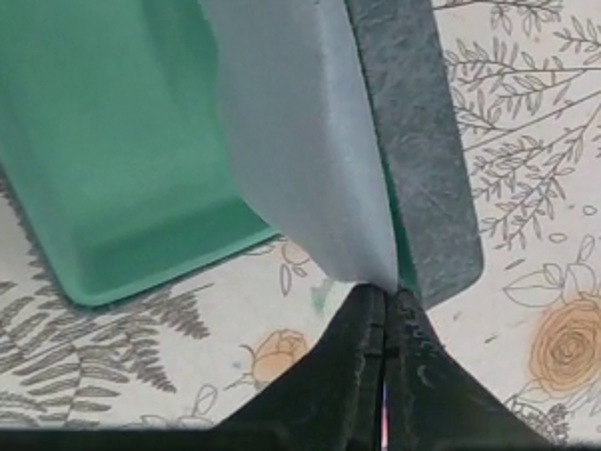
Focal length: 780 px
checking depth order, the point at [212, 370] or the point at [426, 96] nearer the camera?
the point at [426, 96]
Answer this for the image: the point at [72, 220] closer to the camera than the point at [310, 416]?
no
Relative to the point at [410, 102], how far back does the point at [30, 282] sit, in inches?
~3.0 inches
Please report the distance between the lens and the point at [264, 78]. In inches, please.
~5.2 inches
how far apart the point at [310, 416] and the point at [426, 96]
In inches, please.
~2.8 inches
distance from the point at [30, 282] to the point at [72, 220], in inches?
~0.8 inches
